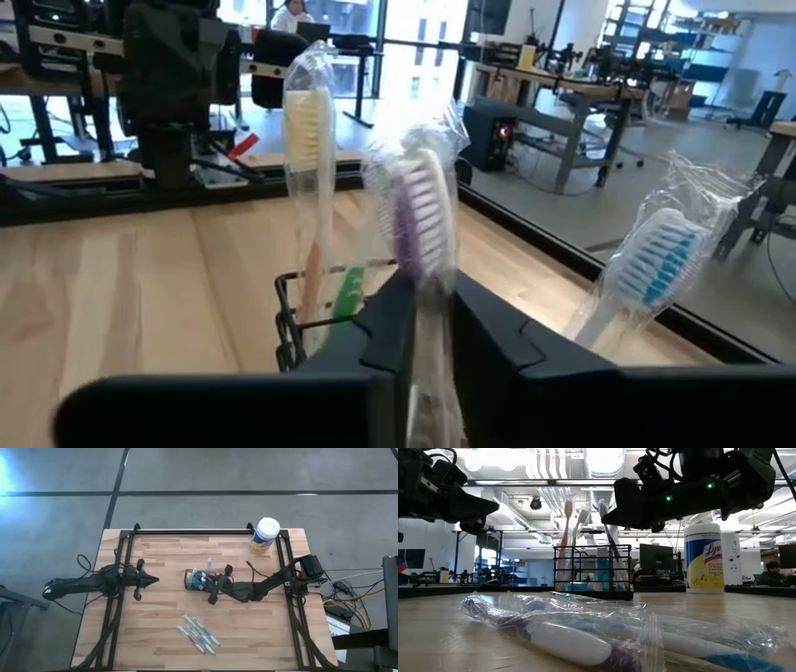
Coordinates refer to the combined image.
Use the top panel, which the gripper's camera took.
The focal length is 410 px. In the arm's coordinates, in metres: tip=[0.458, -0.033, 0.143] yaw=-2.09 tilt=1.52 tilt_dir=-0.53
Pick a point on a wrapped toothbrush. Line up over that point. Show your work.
Wrapped toothbrush: pixel (420, 236)
Where the gripper would land: (435, 288)
Offset right in the image ≈ -0.006 m
Offset up in the image ≈ -0.003 m
Image right, in the arm's axes = (cos(yaw), sin(yaw)) = (cos(-2.09), sin(-2.09)) = (-0.496, -0.868)
Image up, in the arm's axes = (-sin(yaw), cos(yaw)) = (0.868, -0.496)
Move = offset right · image right + offset up · image up = -0.006 · (-0.496, -0.868) + (-0.003) · (0.868, -0.496) = (0.000, 0.007) m
Goal = tip + move = (0.458, -0.033) + (0.000, 0.007) = (0.458, -0.026) m
Distance to move = √(0.000² + 0.007²) = 0.007 m
Lined up before moving (within 0.02 m)? 0.007 < 0.02, so yes
